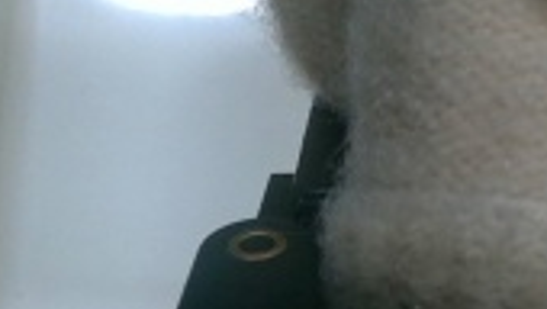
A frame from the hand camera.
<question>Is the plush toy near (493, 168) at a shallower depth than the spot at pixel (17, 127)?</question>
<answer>yes</answer>
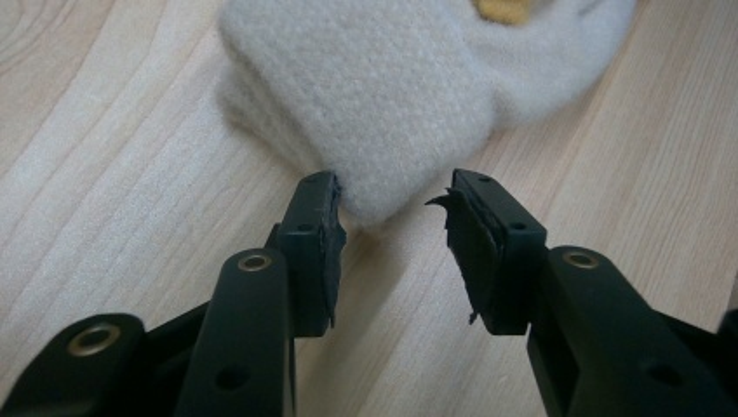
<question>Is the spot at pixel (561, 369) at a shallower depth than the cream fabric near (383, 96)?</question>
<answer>yes</answer>
